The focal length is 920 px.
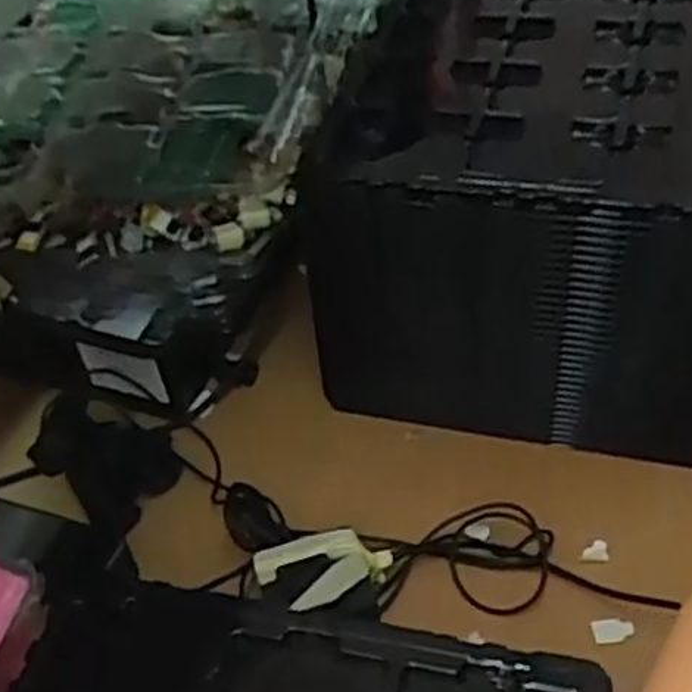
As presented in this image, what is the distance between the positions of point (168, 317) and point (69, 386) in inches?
5.15

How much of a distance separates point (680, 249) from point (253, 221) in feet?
1.07

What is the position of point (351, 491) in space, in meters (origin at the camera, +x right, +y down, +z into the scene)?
(0.004, 0.121, 0.758)

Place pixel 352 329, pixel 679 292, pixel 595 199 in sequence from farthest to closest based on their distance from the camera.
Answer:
pixel 352 329
pixel 679 292
pixel 595 199

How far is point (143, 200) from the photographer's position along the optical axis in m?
0.74

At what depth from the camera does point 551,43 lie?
2.526 feet

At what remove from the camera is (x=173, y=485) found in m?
0.75

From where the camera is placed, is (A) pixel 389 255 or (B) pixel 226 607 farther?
(A) pixel 389 255

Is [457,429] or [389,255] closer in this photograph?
[389,255]

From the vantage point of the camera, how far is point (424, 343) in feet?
2.47

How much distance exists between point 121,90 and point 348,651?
0.55 meters

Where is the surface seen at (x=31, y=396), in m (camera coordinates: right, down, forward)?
(-0.299, 0.048, 0.860)

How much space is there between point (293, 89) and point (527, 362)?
28.6cm

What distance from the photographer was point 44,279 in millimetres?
774

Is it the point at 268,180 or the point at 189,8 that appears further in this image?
the point at 189,8

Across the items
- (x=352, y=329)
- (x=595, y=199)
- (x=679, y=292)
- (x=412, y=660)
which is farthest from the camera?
(x=352, y=329)

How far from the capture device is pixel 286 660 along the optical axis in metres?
0.52

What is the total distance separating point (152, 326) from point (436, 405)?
256 mm

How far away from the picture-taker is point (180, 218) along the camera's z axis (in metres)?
0.73

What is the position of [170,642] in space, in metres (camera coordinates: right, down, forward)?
(-0.105, 0.178, 0.532)

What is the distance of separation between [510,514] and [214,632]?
0.26 m

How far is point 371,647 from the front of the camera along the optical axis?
521 mm

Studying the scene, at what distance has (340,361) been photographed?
772 millimetres
